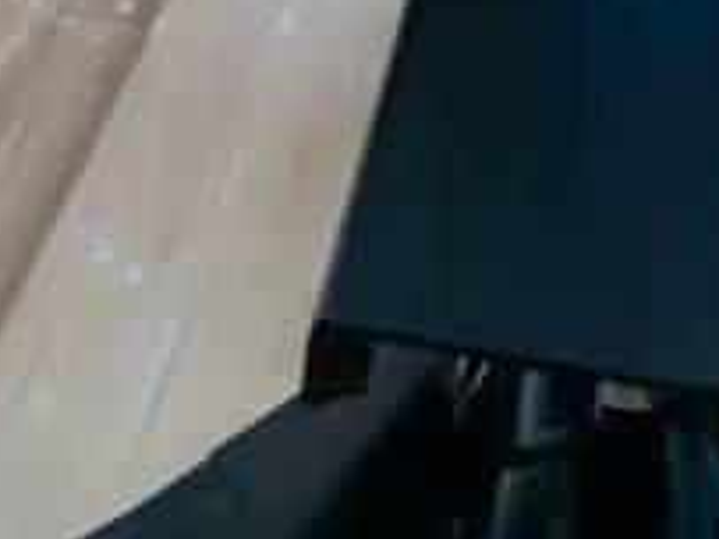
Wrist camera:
How far are the surface at (x=122, y=19) and the surface at (x=217, y=310) from each other? Reply in plain English. Best guess: 4.9 centimetres.
Quick check: how far is the surface at (x=373, y=310) from the surface at (x=540, y=342)? Reply in plain English. I'd say 1.0 centimetres.
Checking: how far is the surface at (x=540, y=342) from my camera right now? Reply in plain English. 6.9 centimetres or so.
For this image, is the surface at (x=26, y=420) less than 30 centimetres away from the camera? Write 1 for yes and 0 for no. 1
Between the surface at (x=384, y=8) and the surface at (x=561, y=1), how far is it? Reply in plain English. They're about 7.9 centimetres apart.
